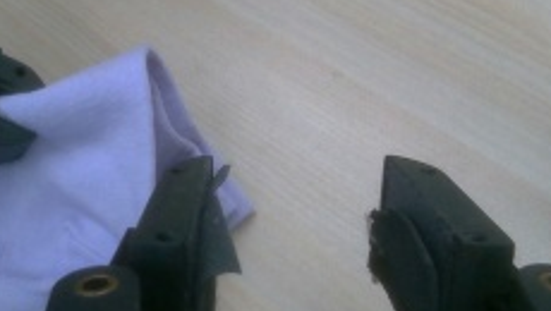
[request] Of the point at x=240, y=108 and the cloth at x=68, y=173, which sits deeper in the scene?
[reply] point at x=240, y=108
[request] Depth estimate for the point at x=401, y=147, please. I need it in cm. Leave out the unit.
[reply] 17.2
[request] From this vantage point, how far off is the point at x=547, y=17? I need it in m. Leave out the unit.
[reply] 0.179
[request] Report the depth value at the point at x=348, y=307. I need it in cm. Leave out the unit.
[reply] 15.6
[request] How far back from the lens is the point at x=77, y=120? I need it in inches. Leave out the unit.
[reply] 5.7
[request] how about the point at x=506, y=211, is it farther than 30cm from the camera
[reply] no
